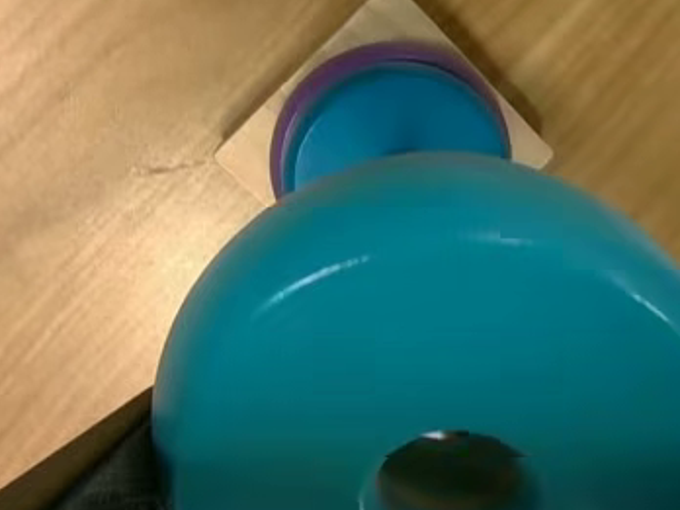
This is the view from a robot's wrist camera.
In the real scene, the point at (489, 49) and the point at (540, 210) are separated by eight inches, point to point.
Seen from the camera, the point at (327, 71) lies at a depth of nine inches.
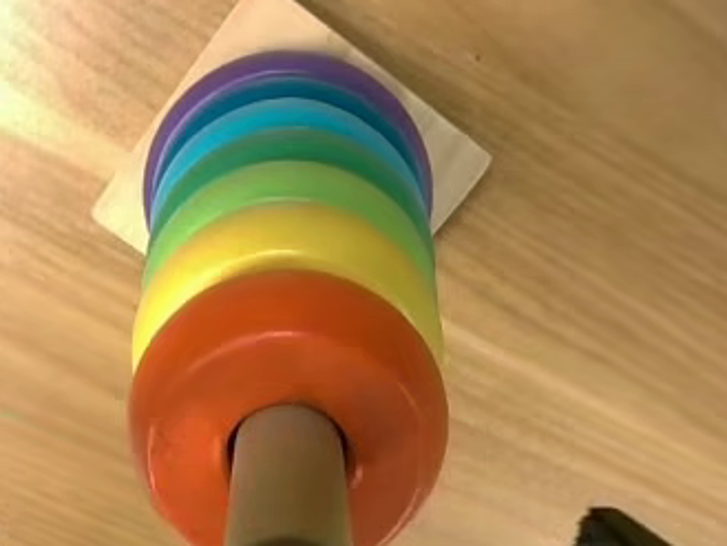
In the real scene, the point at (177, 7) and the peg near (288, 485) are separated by seven inches, point to point.
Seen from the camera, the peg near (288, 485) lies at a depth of four inches.
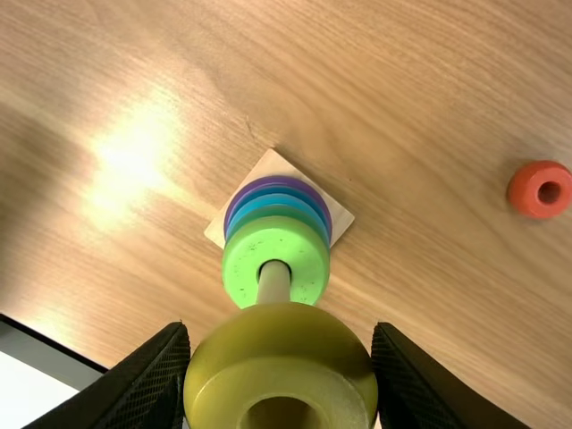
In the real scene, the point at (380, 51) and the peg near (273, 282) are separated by eight inches, point to point.
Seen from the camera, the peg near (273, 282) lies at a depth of six inches.
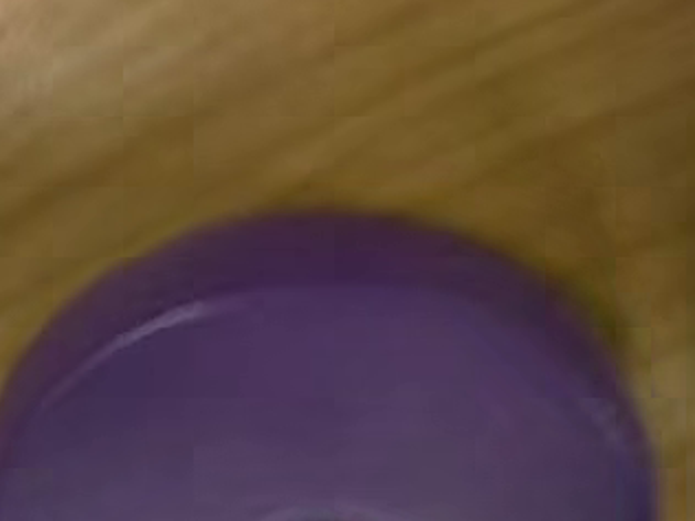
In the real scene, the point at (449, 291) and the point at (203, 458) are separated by one inch, point to point.
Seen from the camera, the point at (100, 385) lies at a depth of three inches.
